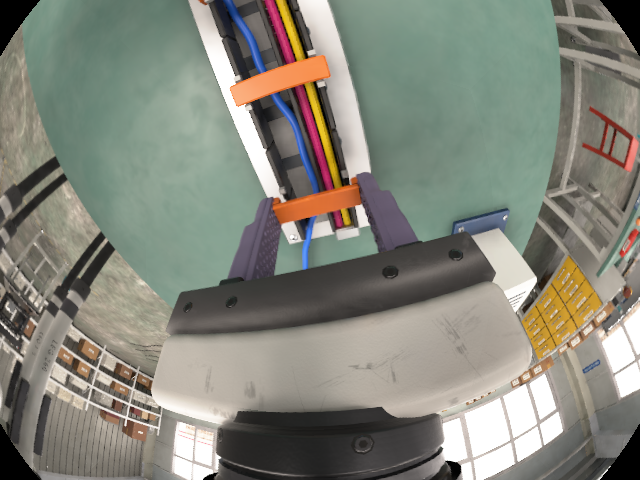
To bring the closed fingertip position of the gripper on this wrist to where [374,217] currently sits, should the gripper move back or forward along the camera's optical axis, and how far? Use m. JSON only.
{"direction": "back", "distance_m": 0.049}

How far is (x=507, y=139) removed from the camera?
0.485 ft

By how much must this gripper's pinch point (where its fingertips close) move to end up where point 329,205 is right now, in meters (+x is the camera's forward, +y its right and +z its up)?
(-0.011, 0.008, -0.008)

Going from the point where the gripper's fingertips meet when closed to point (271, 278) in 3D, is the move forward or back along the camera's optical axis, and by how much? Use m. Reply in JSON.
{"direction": "back", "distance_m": 0.080}

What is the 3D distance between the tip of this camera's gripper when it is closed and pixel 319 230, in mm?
59

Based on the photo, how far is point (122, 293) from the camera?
1687mm

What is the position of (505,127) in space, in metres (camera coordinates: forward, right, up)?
(0.140, 0.177, 0.108)

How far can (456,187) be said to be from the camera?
0.609 feet

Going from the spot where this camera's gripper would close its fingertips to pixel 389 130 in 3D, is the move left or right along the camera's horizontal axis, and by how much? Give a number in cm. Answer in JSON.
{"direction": "right", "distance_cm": 5.6}

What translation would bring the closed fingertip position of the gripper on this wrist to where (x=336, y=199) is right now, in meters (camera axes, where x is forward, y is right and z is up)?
(-0.014, 0.012, -0.004)

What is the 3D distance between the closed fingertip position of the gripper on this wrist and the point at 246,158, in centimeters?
6.9

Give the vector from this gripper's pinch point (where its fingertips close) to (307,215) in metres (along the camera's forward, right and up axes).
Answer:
(-0.007, -0.006, -0.014)

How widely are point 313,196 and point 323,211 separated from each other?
1.2 cm

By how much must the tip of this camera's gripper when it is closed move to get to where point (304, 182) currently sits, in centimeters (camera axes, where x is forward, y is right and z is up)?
(1.9, -1.0, 1.5)

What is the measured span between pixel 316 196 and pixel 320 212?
1.2 cm

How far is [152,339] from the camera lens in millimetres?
2452

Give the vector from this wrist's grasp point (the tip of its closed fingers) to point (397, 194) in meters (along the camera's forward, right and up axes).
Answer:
(0.041, 0.072, 0.012)

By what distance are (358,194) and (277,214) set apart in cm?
5.3

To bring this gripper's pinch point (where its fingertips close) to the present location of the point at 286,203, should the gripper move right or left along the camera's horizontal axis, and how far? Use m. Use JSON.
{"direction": "left", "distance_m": 0.019}

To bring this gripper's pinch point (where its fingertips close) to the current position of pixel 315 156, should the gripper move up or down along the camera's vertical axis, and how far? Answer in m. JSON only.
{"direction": "up", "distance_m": 0.031}
